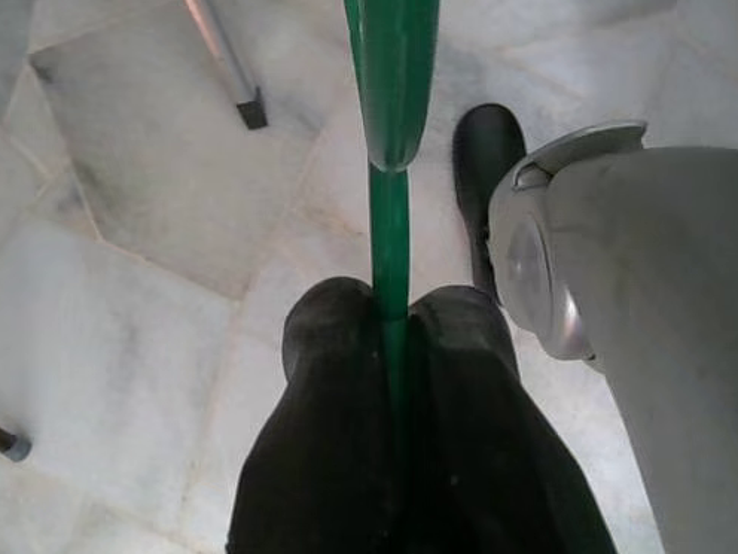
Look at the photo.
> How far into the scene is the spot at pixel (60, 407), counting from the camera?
25.7 inches
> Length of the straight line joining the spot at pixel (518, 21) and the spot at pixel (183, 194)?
14.3 inches
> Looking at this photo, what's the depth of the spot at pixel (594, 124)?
22.3 inches
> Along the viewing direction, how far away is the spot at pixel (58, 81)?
23.5 inches
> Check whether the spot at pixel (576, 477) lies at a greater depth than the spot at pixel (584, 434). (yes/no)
no
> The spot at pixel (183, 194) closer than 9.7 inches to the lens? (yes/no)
no
